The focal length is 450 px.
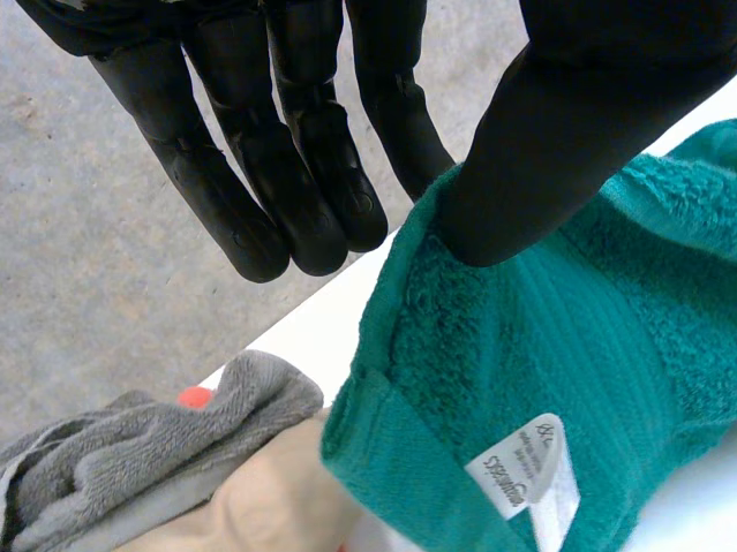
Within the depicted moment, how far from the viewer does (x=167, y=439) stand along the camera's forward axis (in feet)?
0.811

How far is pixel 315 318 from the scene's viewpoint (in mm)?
654

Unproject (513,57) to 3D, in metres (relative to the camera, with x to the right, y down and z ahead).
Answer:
(0.269, -0.406, 0.835)

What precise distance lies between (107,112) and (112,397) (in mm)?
384

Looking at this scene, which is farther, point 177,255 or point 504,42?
point 504,42

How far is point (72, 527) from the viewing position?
0.767 ft

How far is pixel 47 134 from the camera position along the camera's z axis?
54.3 centimetres

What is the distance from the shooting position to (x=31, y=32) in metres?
0.519

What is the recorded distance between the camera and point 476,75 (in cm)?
80.5

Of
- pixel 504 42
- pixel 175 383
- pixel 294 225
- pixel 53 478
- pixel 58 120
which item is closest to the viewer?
pixel 294 225

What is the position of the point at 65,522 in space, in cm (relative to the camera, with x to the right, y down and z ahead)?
(-15.8, 12.9, 23.3)

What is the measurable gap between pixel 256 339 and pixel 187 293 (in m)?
0.127

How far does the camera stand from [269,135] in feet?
0.404

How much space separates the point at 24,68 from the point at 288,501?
577 millimetres

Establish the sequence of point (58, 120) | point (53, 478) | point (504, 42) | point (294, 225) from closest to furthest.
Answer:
point (294, 225) < point (53, 478) < point (58, 120) < point (504, 42)

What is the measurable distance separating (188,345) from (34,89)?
0.371 m

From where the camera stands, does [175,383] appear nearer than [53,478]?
No

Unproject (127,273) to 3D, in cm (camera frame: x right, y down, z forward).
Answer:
(-32.6, -0.3, 61.0)

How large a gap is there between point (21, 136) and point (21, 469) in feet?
1.434

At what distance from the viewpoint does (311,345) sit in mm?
596

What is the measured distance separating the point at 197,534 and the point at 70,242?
479 millimetres

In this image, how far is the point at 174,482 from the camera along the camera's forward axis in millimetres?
259

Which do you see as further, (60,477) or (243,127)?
(60,477)
